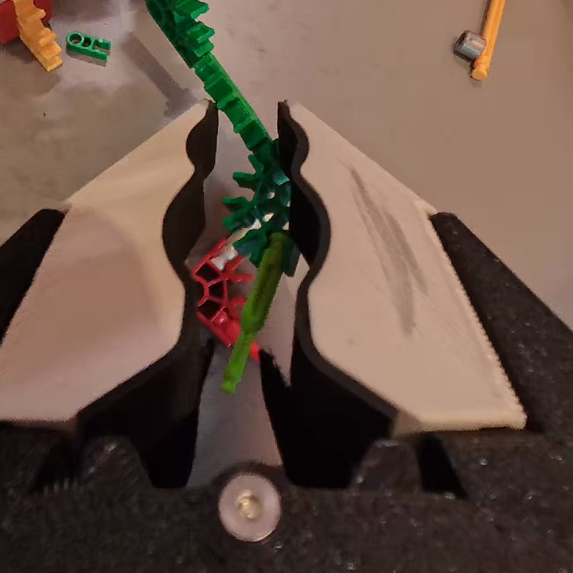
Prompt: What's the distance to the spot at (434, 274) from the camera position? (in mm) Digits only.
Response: 86

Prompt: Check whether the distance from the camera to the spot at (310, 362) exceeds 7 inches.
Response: no

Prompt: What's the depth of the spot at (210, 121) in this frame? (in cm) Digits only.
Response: 11.8

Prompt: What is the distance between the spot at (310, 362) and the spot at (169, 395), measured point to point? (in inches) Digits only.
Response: 0.7

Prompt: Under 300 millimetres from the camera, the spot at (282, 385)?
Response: yes

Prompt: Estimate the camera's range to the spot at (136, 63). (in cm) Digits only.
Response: 17.2

